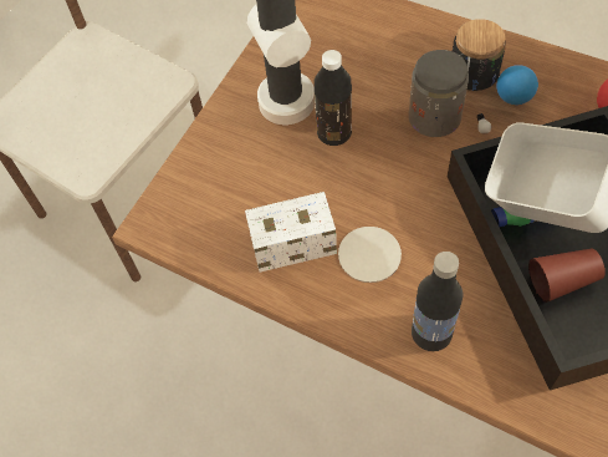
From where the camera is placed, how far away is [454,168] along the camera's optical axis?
4.294 ft

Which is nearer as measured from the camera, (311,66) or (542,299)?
(542,299)

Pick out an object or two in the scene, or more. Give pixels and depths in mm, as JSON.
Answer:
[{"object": "coaster", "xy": [369, 254], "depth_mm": 1293}, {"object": "jar", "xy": [438, 92], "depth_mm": 1297}, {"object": "cup", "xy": [565, 273], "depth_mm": 1194}, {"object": "bin", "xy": [558, 176], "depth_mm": 1244}]

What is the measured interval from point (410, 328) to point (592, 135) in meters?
0.376

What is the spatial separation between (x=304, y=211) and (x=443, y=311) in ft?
0.914

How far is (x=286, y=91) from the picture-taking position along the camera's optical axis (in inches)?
54.32

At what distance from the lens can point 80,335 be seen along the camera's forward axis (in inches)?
85.86

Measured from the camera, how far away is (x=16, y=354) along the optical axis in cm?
216.3

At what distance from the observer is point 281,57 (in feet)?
4.211

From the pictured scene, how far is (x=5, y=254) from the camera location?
2318 mm

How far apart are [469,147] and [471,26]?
234 millimetres

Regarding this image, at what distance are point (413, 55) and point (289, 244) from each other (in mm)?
480

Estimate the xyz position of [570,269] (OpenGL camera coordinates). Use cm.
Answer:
(38.0, -5.8, -119.7)

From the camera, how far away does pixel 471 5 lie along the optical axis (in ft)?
8.807

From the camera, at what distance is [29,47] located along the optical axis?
2716 mm

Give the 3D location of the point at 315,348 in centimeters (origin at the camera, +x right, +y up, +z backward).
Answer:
(2.8, -31.2, -213.1)
